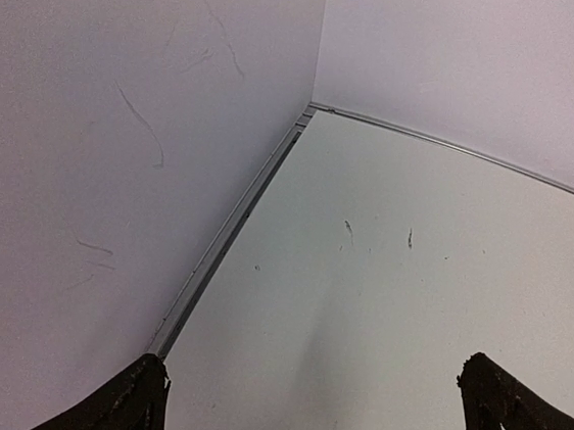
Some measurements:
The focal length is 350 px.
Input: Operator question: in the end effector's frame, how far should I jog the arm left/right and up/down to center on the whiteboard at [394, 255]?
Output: right: 7.2 centimetres, down: 9.8 centimetres
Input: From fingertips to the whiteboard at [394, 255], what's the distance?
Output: around 23.7 centimetres
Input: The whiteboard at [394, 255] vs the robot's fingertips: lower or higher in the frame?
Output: higher
